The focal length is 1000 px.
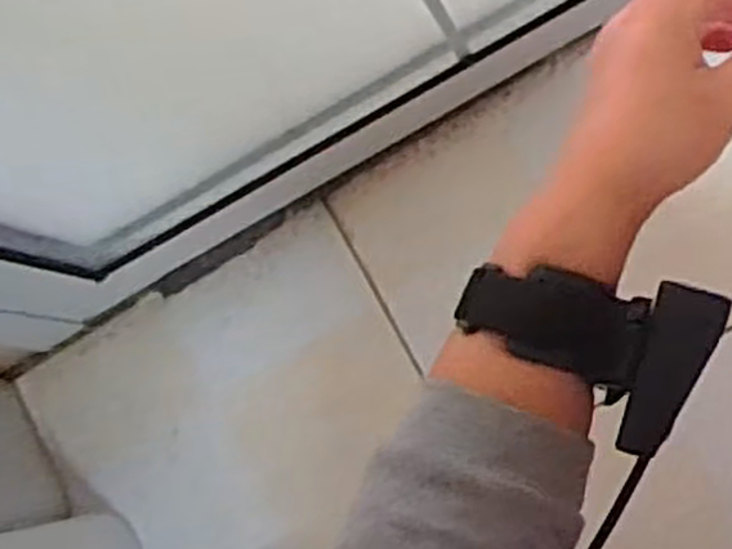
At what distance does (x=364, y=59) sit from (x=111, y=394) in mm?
403

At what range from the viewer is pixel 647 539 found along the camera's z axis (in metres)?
0.64

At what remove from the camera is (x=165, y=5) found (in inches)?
32.01

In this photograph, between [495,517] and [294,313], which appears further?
[294,313]

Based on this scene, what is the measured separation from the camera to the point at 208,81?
88.0 centimetres

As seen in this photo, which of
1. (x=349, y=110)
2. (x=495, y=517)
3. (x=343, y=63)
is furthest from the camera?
(x=343, y=63)

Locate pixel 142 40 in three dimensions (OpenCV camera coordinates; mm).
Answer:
(-160, -172, 799)

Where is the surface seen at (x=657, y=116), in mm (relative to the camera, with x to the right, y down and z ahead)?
(109, -60, 366)

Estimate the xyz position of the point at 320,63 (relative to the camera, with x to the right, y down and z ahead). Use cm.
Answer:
(-3.9, -19.7, 97.8)

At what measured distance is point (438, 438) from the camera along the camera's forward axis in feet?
1.18

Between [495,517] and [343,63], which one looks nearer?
[495,517]

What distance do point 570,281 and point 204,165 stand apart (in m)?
0.59

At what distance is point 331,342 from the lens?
30.44 inches

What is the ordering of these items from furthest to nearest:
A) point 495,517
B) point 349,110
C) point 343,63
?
point 343,63
point 349,110
point 495,517

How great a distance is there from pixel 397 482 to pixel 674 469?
347mm

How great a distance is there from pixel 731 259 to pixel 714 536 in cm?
19.1

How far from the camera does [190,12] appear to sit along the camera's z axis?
0.83 metres

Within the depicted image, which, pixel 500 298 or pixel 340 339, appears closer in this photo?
pixel 500 298

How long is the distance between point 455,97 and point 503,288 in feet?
1.35

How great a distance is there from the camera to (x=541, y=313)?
36.8 centimetres

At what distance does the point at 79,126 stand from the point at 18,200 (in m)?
0.07

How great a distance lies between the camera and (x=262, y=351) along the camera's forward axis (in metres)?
0.78

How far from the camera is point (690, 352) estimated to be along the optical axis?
375 millimetres
